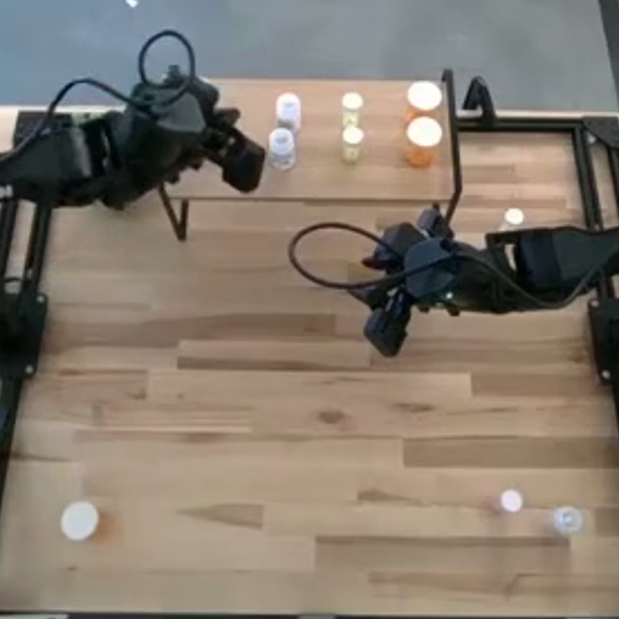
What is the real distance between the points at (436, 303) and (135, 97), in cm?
43.1
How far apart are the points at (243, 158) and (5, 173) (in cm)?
25.3
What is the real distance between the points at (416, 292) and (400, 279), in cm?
5.5
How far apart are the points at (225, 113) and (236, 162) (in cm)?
10.6
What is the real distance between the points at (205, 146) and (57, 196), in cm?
18.5
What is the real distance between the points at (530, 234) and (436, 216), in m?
0.151
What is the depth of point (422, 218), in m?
0.853
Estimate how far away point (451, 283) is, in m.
0.685
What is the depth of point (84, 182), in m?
0.722
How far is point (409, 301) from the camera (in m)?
0.824
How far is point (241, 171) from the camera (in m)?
0.827
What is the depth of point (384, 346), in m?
0.793
